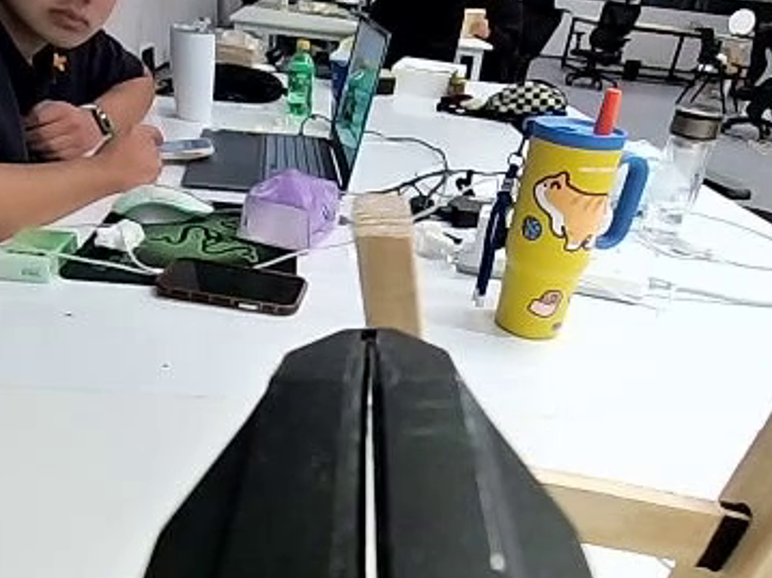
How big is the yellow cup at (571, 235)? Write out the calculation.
True size ~ 20.6 cm
Opposite edges: (553, 336), (592, 124)
Size in pixels = sqrt((592 - 553)**2 + (336 - 124)**2) = 216 px
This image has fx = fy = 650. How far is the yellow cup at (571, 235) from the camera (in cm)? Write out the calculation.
Distance = focal length * true size / size in pixels = 650 * 20.6 / 216 = 62.0 cm
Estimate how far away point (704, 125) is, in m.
0.888
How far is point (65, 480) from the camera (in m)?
0.418
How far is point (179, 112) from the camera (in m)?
1.302
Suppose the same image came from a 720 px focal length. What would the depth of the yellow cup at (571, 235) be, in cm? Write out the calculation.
Distance = focal length * true size / size in pixels = 720 * 20.6 / 216 = 68.7 cm
